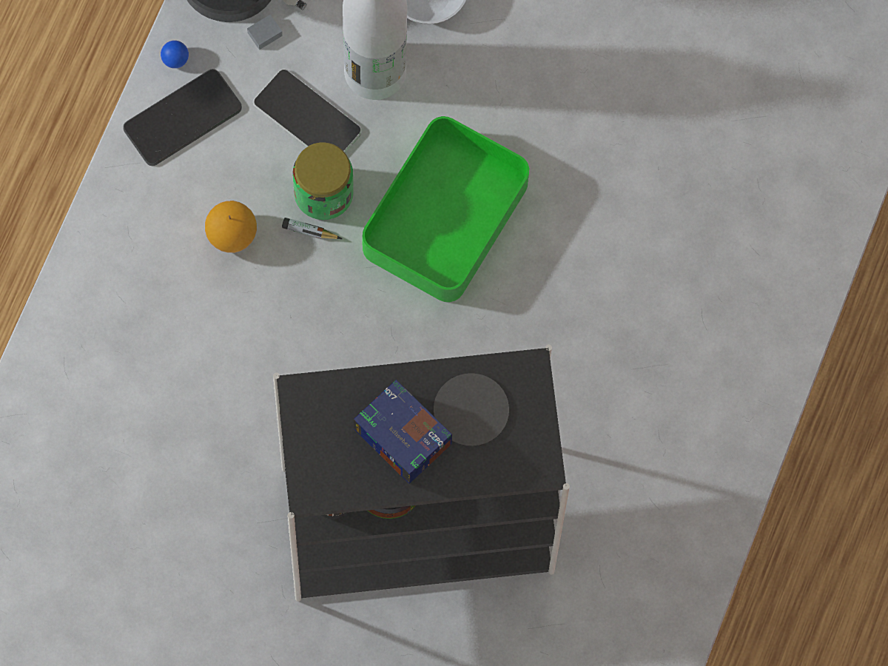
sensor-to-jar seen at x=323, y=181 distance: 5.12 meters.
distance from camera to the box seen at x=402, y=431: 4.62 meters.
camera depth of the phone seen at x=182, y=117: 5.24 meters.
